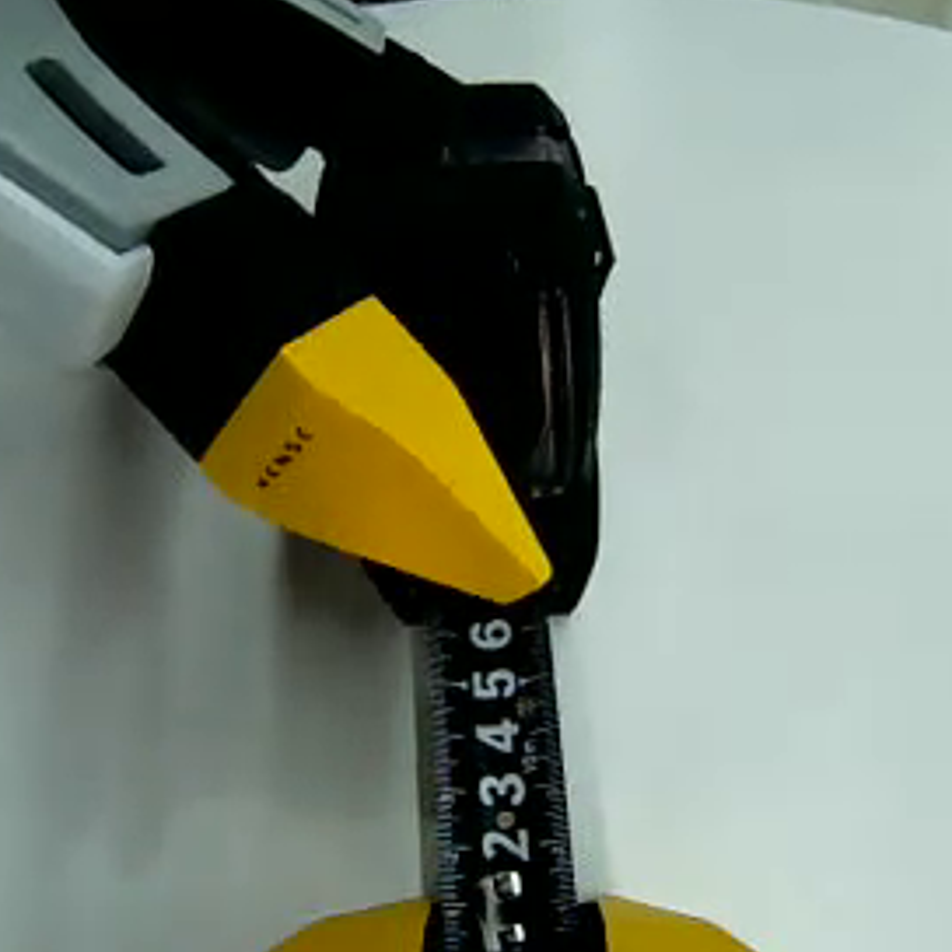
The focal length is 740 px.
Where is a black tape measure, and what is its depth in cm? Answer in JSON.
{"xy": [502, 876], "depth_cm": 10.7}
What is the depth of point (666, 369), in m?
0.18
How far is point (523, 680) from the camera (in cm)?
12.4
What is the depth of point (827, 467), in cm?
16.8
